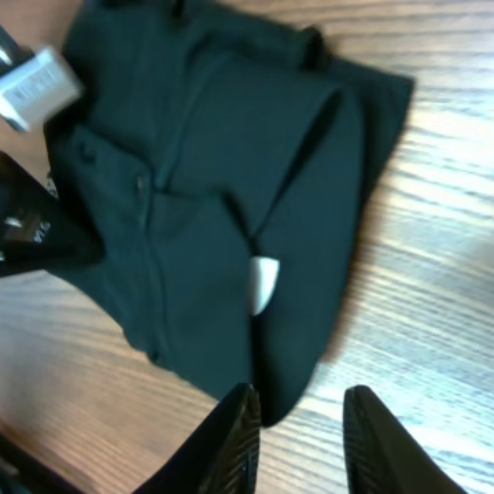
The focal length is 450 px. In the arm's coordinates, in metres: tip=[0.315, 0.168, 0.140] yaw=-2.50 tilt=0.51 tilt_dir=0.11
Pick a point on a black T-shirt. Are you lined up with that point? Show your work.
Black T-shirt: pixel (218, 148)
Where the gripper would land: (428, 267)
Gap right in the picture ≈ -0.098 m
Gap up in the picture ≈ 0.059 m
Picture right, in the arm's axes = (cos(yaw), sin(yaw)) = (cos(-2.50), sin(-2.50)) = (-0.801, -0.598)
Picture up, in the arm's axes = (-sin(yaw), cos(yaw)) = (0.598, -0.801)
Move = gap right × picture right + gap up × picture up = -0.098 × (-0.801, -0.598) + 0.059 × (0.598, -0.801) = (0.114, 0.011) m
Target = tip + move = (0.315, 0.168) + (0.114, 0.011) = (0.429, 0.179) m
Length of the move = √(0.114² + 0.011²) = 0.115 m
Lined up (within 0.02 m)? 0.115 ≥ 0.02, so no
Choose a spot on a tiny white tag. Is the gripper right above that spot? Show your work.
Tiny white tag: pixel (265, 265)
Where the gripper would land: (428, 267)
Gap right in the picture ≈ -0.076 m
Gap up in the picture ≈ 0.000 m
Picture right, in the arm's axes = (cos(yaw), sin(yaw)) = (cos(-2.50), sin(-2.50)) = (-0.801, -0.598)
Picture up, in the arm's axes = (-sin(yaw), cos(yaw)) = (0.598, -0.801)
Move = gap right × picture right + gap up × picture up = -0.076 × (-0.801, -0.598) + 0.000 × (0.598, -0.801) = (0.061, 0.045) m
Target = tip + move = (0.315, 0.168) + (0.061, 0.045) = (0.376, 0.213) m
Length of the move = √(0.061² + 0.045²) = 0.076 m
Lined up (within 0.02 m)? 0.076 ≥ 0.02, so no
